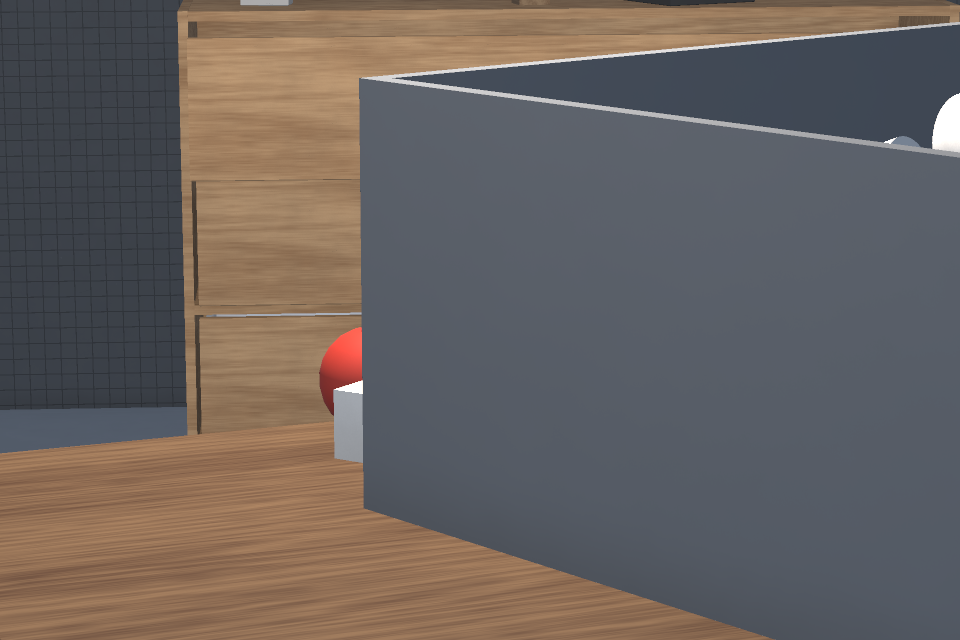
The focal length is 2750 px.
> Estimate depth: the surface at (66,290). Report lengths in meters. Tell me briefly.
Estimated at 4.59 metres.
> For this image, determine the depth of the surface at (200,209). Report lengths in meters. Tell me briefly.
Depth: 2.94 metres.
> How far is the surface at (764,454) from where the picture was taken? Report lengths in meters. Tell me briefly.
Around 1.18 metres.
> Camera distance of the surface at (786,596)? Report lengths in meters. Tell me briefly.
About 1.18 metres.
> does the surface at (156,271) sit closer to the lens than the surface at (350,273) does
No
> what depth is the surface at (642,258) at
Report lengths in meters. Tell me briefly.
It's roughly 1.22 metres from the lens.
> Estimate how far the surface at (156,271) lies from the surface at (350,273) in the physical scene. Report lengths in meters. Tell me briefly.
~1.67 metres
